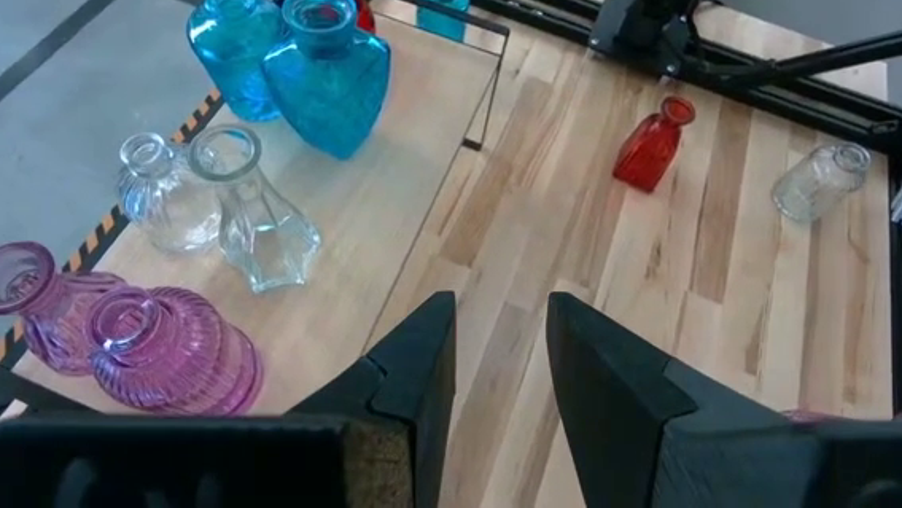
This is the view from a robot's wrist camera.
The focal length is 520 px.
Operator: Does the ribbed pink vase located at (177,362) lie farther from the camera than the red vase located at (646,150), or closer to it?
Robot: closer
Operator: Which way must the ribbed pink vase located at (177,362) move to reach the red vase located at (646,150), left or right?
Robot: right
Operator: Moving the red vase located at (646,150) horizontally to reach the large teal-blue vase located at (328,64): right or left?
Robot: left
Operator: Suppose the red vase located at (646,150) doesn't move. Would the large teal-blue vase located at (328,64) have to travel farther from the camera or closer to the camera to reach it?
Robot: farther
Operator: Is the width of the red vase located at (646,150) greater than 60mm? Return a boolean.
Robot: false
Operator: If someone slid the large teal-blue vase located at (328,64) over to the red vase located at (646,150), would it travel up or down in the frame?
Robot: down
